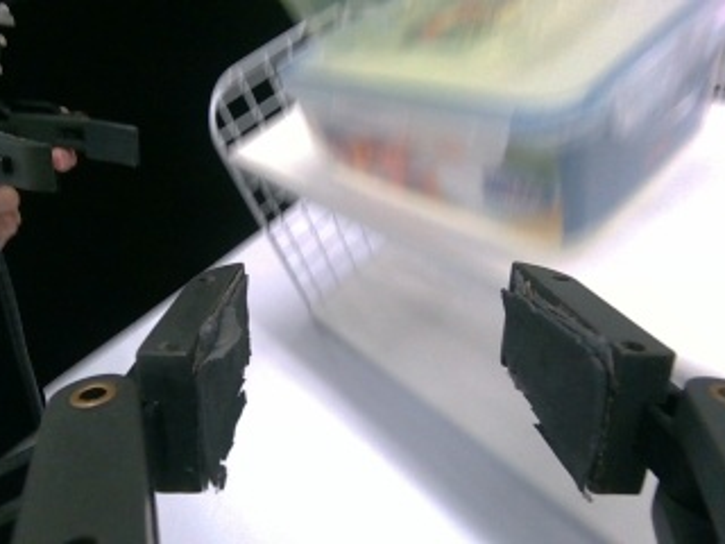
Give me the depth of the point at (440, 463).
Approximately 36.9 centimetres.
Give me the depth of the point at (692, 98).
Approximately 21.9 centimetres.
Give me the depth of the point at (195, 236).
Approximately 113.2 centimetres.
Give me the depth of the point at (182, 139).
Approximately 105.8 centimetres.
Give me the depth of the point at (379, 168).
Approximately 26.6 centimetres.
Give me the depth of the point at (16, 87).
Approximately 85.4 centimetres.
